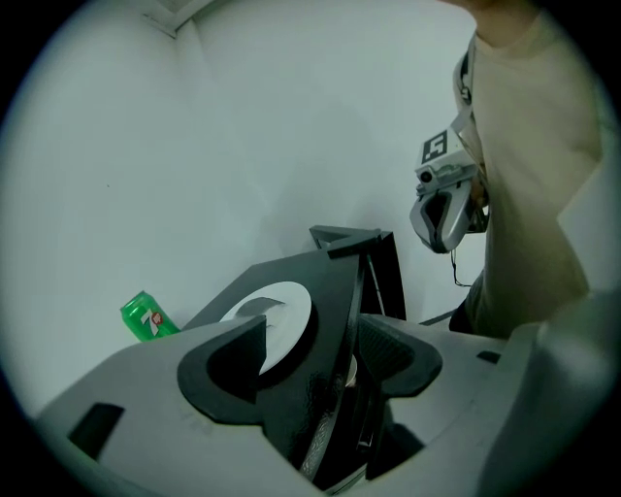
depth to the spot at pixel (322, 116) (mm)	481
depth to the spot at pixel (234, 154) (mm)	543
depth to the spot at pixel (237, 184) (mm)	593
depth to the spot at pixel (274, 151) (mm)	542
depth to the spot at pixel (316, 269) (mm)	250
